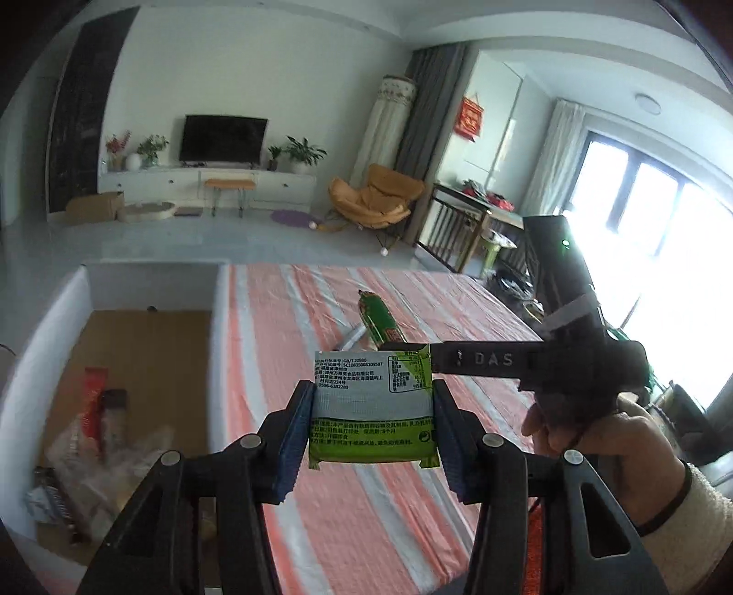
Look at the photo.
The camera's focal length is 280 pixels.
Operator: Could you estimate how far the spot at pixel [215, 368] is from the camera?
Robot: I'd say 26 cm.
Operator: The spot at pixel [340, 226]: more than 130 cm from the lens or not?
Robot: Yes
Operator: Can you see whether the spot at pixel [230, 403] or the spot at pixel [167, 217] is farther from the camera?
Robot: The spot at pixel [167, 217] is further away.
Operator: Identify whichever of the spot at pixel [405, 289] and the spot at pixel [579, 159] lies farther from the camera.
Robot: The spot at pixel [579, 159] is farther.
